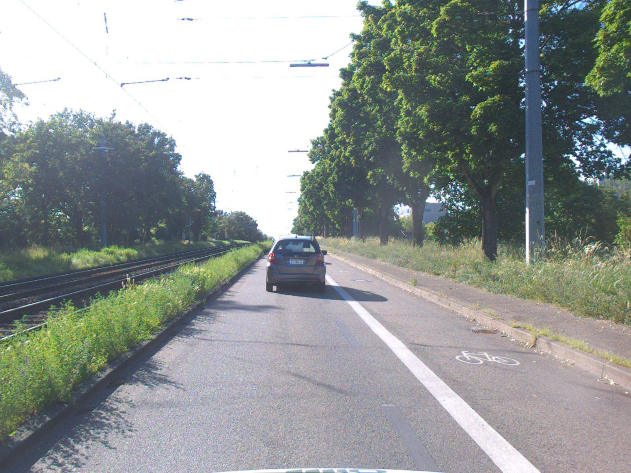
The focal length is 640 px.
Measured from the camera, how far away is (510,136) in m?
20.8

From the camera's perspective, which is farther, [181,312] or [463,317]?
[463,317]

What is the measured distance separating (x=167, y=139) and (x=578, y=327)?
67.0m

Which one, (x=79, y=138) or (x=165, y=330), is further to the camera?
(x=79, y=138)

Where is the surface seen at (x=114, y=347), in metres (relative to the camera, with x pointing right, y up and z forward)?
(-2.29, -1.21, 7.21)

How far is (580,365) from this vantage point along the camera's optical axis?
26.3 feet

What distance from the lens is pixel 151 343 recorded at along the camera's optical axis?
8303 mm

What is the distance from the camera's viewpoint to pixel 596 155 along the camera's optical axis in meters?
20.3

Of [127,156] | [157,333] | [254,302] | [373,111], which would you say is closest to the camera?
[157,333]

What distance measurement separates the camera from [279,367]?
7265 millimetres

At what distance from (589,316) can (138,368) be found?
781 centimetres

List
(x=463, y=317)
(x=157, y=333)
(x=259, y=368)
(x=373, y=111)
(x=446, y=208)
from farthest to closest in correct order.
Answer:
(x=446, y=208) → (x=373, y=111) → (x=463, y=317) → (x=157, y=333) → (x=259, y=368)

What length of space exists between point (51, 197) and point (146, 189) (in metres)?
12.6

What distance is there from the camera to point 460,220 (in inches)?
1601

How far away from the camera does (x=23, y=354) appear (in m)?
5.32

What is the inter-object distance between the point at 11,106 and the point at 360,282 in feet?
83.9

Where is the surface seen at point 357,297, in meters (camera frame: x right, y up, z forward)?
(1.03, -1.45, 15.76)

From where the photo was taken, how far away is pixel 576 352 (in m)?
8.36

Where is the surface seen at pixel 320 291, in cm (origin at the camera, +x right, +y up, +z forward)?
(12, -144, 1753)

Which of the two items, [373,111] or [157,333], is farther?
[373,111]

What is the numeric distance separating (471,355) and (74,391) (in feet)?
16.9

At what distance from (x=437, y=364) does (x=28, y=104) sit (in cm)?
3519

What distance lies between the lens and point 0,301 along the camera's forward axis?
620 inches
